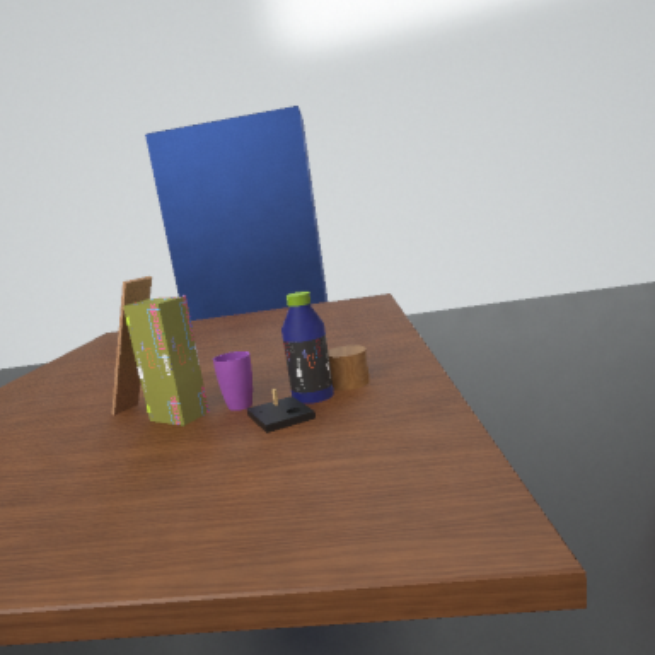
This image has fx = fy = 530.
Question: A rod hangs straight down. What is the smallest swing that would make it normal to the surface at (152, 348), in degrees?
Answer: 90 degrees.

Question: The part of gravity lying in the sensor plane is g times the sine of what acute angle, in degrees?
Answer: 78 degrees.

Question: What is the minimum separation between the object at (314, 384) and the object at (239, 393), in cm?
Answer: 4.7 centimeters.

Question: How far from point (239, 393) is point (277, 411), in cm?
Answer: 7.3 centimeters.

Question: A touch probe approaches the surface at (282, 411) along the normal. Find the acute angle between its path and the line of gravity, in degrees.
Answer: 4 degrees.

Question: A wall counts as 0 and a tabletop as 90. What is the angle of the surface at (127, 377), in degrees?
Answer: 26 degrees.

